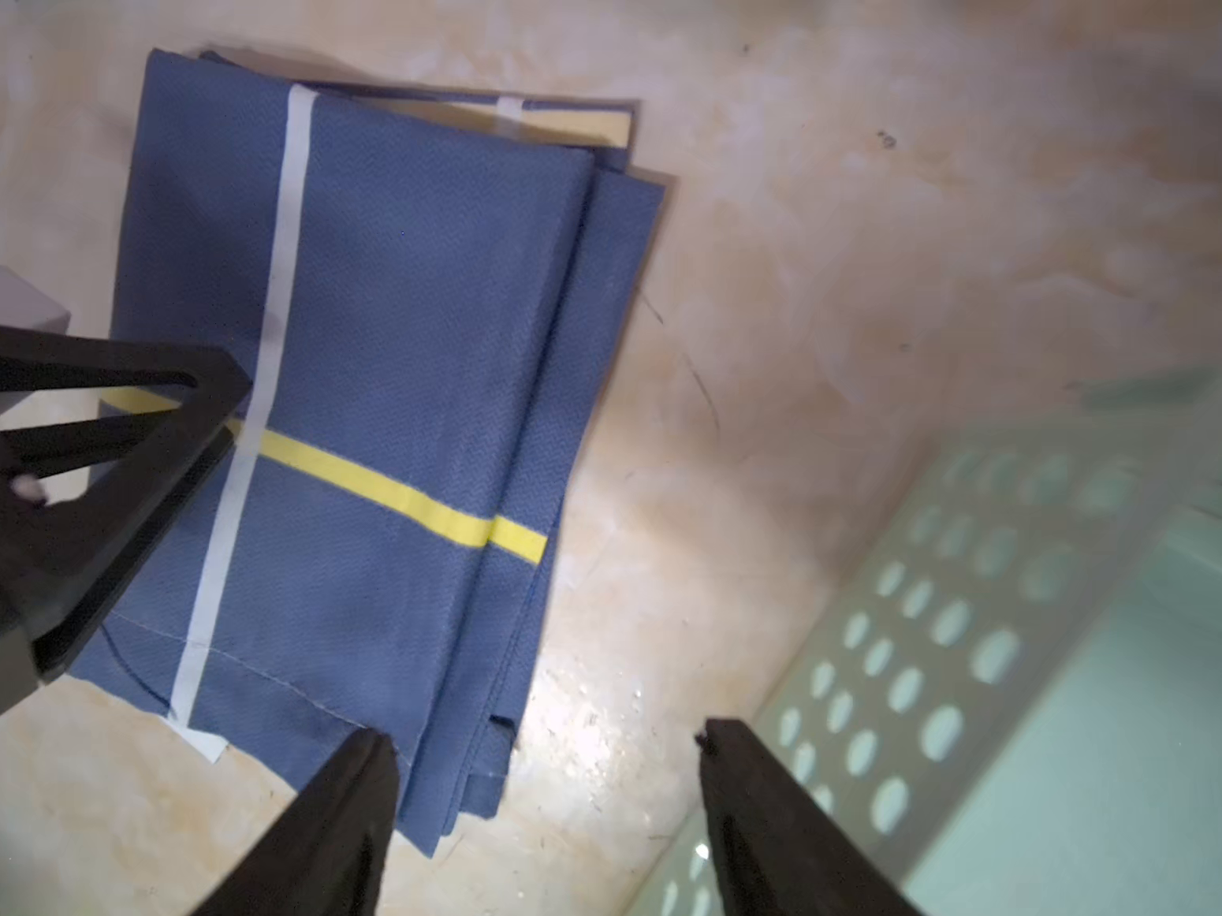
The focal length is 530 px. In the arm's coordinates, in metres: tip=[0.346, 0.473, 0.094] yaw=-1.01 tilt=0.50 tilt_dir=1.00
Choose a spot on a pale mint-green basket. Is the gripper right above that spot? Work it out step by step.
Pale mint-green basket: pixel (1101, 832)
Where the gripper would land: (593, 636)
Offset right in the image ≈ 0.134 m
Offset up in the image ≈ -0.038 m
Image right, in the arm's axes = (cos(yaw), sin(yaw)) = (cos(-1.01), sin(-1.01)) = (0.532, -0.847)
Image up, in the arm's axes = (-sin(yaw), cos(yaw)) = (0.847, 0.532)
Move = offset right × image right + offset up × image up = 0.134 × (0.532, -0.847) + (-0.038) × (0.847, 0.532) = (0.039, -0.134) m
New position = tip + move = (0.346, 0.473) + (0.039, -0.134) = (0.385, 0.339) m
Distance to move = √(0.039² + (-0.134)²) = 0.140 m
Lined up (within 0.02 m)? 0.140 ≥ 0.02, so no
